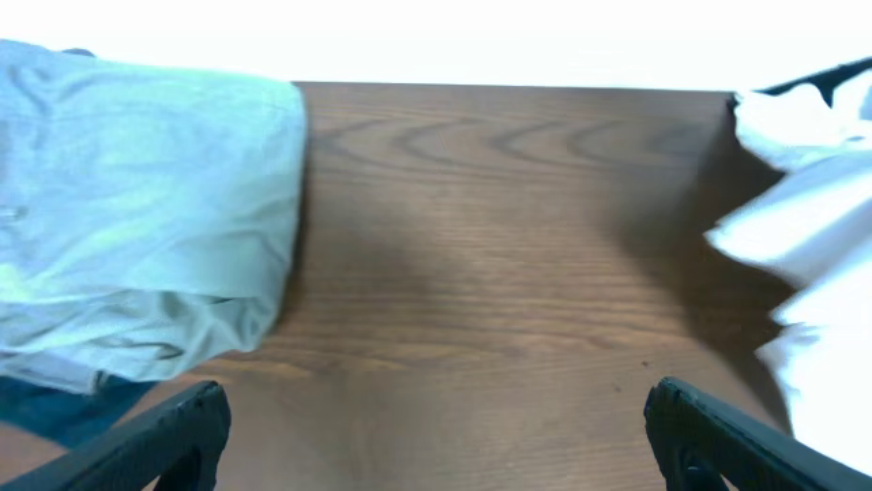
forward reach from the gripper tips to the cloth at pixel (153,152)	0.27 meters.
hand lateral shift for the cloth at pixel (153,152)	Left by 0.22 meters.
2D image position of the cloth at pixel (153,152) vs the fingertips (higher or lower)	Higher.
